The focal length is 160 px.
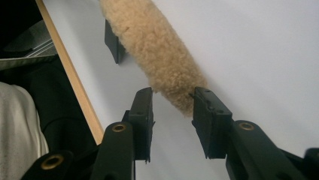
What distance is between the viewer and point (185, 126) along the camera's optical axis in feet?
0.624

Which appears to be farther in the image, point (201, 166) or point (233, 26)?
point (233, 26)

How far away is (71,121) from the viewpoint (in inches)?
10.75

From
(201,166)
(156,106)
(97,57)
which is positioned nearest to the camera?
(201,166)

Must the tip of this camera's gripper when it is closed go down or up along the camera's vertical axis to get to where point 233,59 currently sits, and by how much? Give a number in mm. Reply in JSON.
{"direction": "up", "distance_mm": 46}

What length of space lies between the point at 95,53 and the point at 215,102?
0.222m

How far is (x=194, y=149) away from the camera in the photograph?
7.05 inches

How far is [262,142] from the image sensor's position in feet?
0.195

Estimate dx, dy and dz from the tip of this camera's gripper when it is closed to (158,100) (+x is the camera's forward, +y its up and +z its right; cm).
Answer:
(9.4, -0.7, -1.0)

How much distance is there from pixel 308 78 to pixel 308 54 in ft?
0.112

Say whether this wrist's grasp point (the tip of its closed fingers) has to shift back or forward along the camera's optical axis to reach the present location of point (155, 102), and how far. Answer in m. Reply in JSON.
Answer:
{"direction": "forward", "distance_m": 0.094}

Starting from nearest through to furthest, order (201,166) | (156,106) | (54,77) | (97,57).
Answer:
(201,166)
(156,106)
(97,57)
(54,77)

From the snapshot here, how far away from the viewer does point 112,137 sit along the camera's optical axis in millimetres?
64

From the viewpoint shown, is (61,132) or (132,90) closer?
(132,90)

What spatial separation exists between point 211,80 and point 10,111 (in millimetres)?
296

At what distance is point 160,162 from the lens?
0.179 metres

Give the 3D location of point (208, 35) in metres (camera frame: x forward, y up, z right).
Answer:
(0.235, 0.079, 0.071)

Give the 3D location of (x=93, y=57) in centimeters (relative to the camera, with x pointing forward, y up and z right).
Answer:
(25.1, 5.0, -10.2)

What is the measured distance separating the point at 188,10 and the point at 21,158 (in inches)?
12.63

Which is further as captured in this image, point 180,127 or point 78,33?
point 78,33

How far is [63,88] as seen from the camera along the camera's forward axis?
30.7 cm

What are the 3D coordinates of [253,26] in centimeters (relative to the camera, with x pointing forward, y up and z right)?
(23.0, 9.0, 13.4)

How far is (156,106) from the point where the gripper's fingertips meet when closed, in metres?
0.094

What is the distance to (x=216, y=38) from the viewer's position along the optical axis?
0.231m

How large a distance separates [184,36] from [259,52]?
4.03 inches

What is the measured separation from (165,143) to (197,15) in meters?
0.197

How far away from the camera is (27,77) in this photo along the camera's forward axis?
326mm
